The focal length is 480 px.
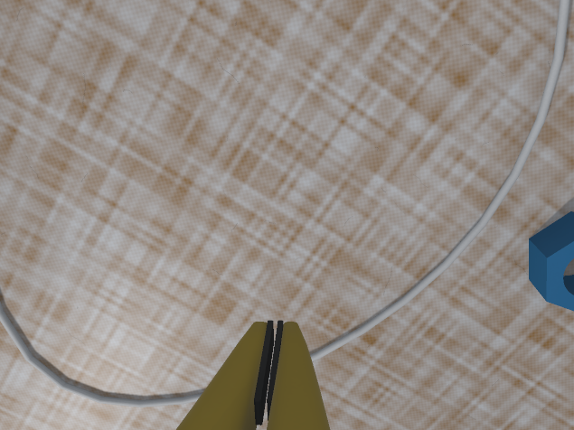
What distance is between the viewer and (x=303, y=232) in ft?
0.751

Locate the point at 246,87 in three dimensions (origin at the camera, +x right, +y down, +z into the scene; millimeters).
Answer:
(-17, -54, 206)

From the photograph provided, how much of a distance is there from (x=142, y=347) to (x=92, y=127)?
11.8cm

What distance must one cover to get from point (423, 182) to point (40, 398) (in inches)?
9.54

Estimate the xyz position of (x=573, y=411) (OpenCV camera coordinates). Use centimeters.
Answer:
(15.8, 10.9, 25.8)

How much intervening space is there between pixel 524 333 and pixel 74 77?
0.808ft

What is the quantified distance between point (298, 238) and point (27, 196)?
0.129m

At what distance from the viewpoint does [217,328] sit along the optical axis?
25.3cm

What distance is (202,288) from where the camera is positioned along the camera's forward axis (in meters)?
0.244

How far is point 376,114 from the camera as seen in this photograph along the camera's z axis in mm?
206

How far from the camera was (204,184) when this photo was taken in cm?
22.3

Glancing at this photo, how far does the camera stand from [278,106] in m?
0.208

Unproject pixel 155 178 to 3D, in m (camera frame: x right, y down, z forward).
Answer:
(-0.061, -0.017, 0.224)

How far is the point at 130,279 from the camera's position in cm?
24.5

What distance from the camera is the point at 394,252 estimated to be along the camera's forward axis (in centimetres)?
23.0

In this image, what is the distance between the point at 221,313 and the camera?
24.9cm
